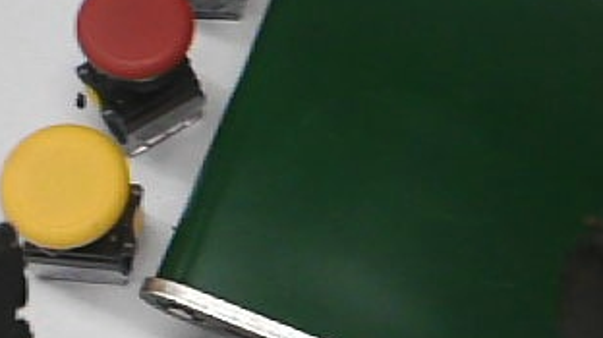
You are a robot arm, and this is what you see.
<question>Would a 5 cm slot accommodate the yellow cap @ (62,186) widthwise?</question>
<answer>Yes.</answer>
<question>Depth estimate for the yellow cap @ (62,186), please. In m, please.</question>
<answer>It's roughly 0.280 m from the lens.</answer>
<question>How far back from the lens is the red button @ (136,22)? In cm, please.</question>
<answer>Estimated at 30.5 cm.</answer>
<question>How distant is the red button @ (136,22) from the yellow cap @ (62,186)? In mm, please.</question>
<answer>About 58 mm apart.</answer>
